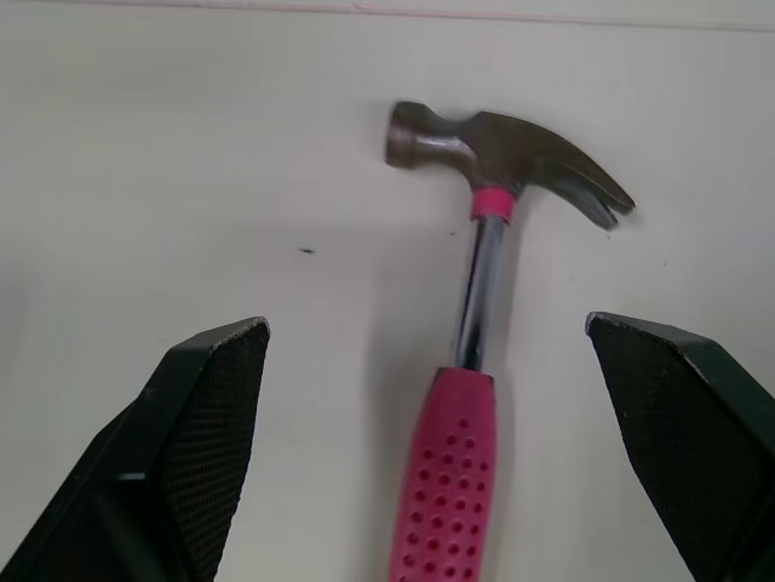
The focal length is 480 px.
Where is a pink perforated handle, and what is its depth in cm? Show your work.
Location: (442, 515)
Endpoints: (406, 472), (492, 486)
Size in the image = sqrt((492 - 406)^2 + (486 - 472)^2) = 87 px
Physical size ≈ 2.1 cm
Distance = focal length * physical size / size in the image = 480 * 2.1 / 87 = 11.6 cm
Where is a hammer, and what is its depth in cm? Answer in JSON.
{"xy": [504, 154], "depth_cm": 13.8}
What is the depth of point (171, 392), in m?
0.06
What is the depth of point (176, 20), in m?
0.18
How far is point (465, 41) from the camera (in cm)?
16.6
